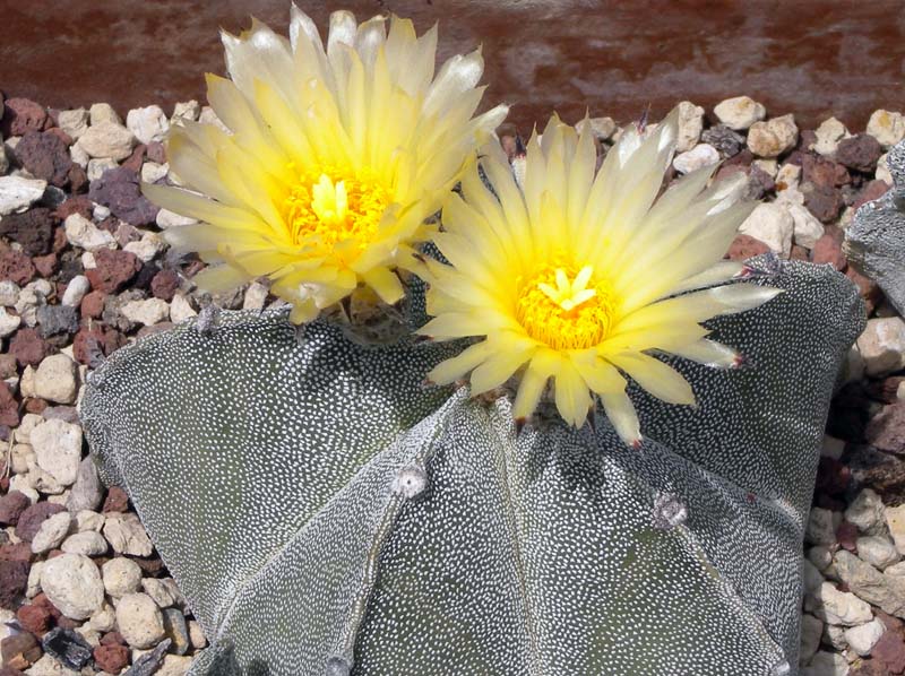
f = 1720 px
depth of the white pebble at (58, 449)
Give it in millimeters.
~334 millimeters
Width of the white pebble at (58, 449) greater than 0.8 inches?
nope
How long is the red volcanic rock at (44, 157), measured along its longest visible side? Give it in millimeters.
~13 millimeters
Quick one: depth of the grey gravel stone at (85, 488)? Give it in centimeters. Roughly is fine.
~33 centimeters
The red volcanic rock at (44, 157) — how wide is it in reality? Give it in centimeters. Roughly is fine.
~1 centimeter
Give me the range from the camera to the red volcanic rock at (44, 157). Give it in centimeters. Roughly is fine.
~36 centimeters
